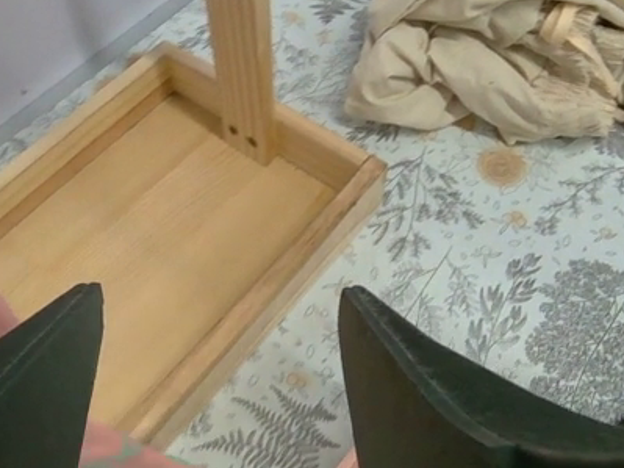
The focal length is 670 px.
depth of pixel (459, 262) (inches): 20.8
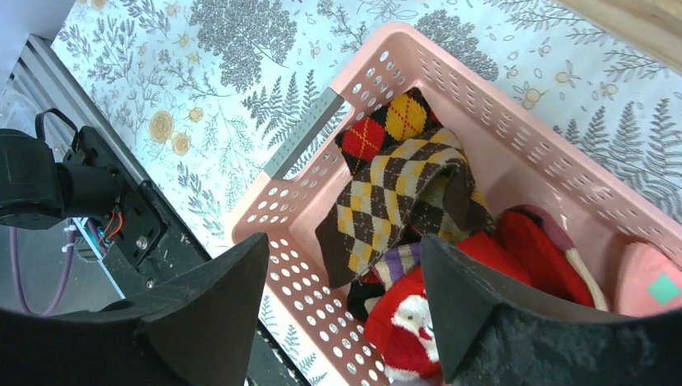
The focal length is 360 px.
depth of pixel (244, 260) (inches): 4.5
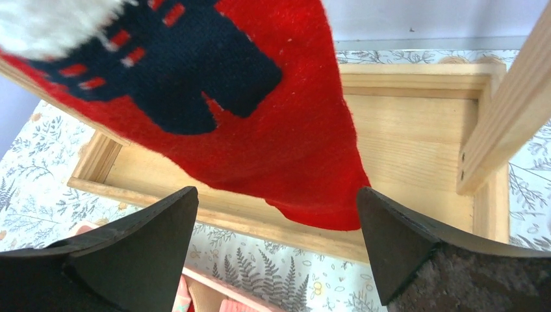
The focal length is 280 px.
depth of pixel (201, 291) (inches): 11.8
